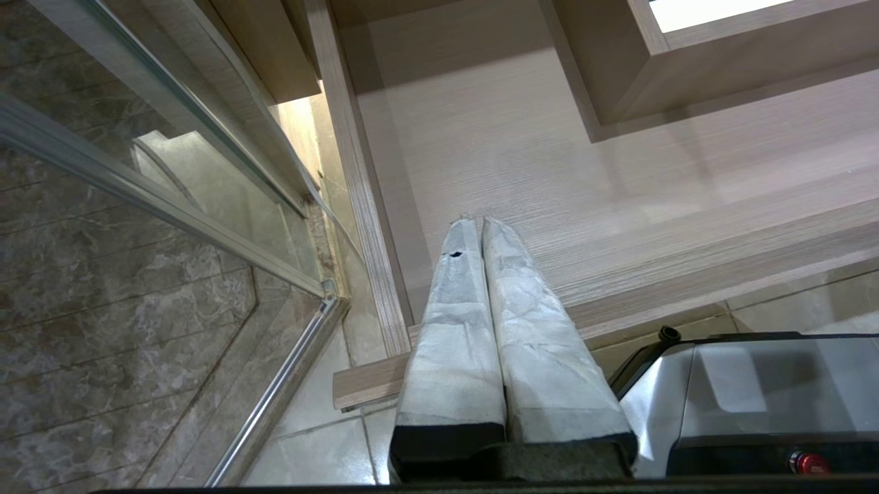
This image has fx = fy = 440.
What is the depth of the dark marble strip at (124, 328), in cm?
67.3
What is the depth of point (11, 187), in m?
0.702
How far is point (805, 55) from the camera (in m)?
0.436
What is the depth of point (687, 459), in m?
0.390
